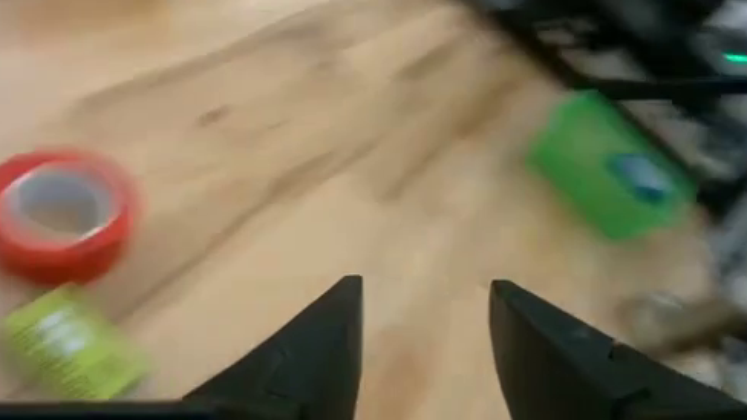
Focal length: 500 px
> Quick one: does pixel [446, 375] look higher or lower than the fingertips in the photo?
lower
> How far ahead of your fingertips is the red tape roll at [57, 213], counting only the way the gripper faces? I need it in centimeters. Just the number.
13.3
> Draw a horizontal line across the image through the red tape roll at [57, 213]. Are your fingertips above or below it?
below
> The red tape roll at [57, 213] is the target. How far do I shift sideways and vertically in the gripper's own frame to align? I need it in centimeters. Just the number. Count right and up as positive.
(-17.2, -2.8)
